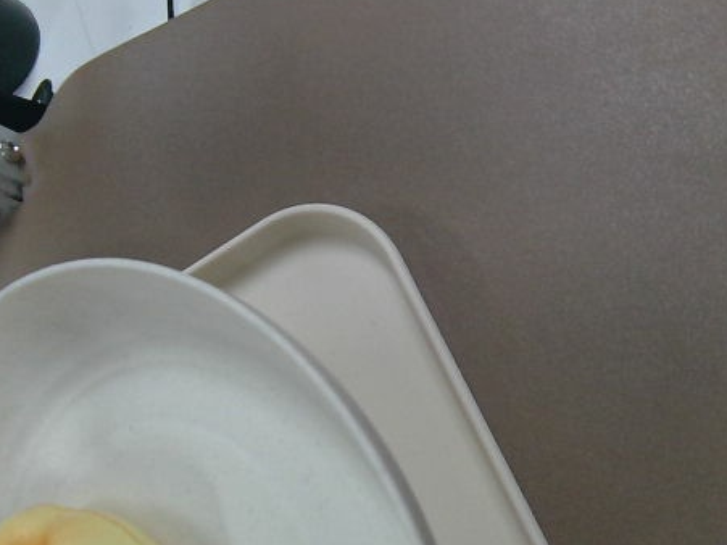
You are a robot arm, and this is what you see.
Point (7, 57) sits 0.457 metres from the camera.
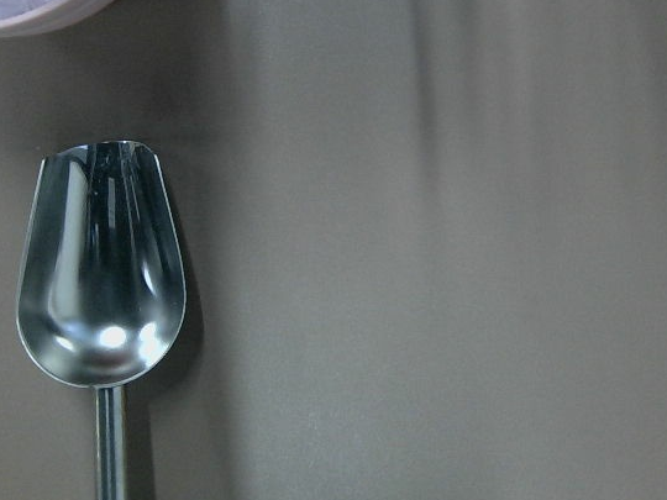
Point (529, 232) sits 0.345 metres from the camera.
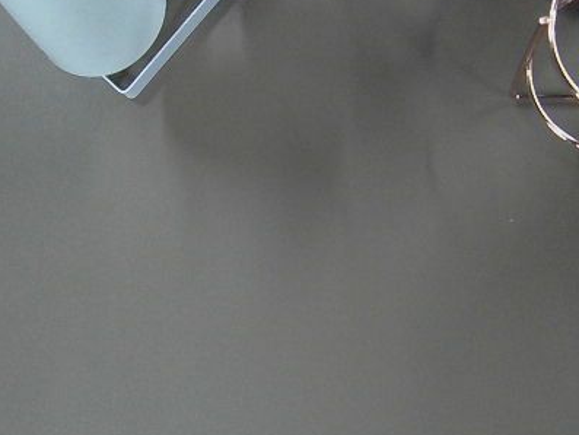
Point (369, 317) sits 0.409 metres from the camera.
